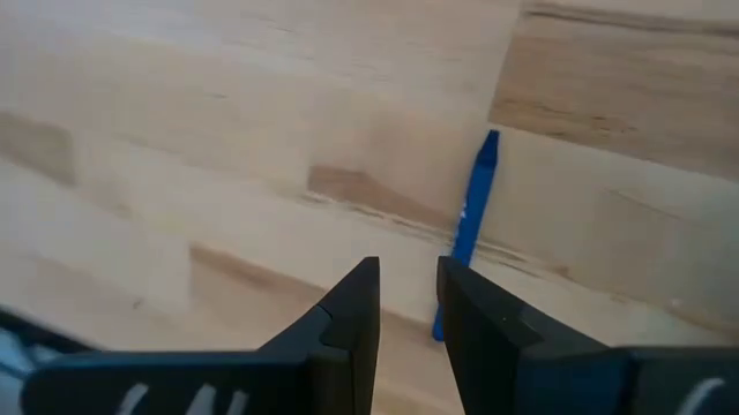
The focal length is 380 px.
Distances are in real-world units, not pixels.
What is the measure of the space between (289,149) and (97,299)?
0.539 ft

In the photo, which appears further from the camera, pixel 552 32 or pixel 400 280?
pixel 400 280

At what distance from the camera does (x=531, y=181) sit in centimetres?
13.4

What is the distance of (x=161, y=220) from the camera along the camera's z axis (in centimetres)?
18.9

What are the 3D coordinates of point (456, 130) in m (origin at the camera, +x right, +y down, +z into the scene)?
(0.029, -0.028, 0.136)

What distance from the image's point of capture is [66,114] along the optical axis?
0.610 feet

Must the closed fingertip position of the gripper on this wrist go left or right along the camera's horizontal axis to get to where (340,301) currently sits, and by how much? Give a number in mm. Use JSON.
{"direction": "left", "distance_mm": 18}

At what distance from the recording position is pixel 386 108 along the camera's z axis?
0.462ft

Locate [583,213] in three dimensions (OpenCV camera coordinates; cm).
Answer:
(7.3, 0.2, 13.2)

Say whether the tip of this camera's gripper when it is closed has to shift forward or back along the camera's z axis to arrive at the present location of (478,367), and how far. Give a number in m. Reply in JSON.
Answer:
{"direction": "back", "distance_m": 0.033}

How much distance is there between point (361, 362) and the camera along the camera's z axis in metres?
0.07

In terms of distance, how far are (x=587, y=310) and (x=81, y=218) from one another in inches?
9.96

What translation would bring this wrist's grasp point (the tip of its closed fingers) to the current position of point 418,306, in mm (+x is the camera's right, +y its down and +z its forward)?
(8, 23, 53)

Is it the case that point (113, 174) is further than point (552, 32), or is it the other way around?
point (113, 174)

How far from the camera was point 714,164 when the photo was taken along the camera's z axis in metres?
0.12

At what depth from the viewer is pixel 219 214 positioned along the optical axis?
17.7cm

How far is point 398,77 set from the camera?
0.447 ft

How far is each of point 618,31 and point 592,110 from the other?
2.4 centimetres

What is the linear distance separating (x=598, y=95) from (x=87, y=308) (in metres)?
0.29

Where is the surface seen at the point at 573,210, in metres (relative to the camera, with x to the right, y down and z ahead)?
(0.070, 0.000, 0.133)

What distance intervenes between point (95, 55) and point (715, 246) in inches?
10.23

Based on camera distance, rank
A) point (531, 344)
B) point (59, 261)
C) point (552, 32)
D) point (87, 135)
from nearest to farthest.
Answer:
1. point (531, 344)
2. point (552, 32)
3. point (87, 135)
4. point (59, 261)

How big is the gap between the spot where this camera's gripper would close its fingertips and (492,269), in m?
0.05

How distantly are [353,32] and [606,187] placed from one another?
0.10 metres

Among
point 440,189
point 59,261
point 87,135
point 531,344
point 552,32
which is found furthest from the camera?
point 59,261

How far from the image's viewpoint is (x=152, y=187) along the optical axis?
0.18 m
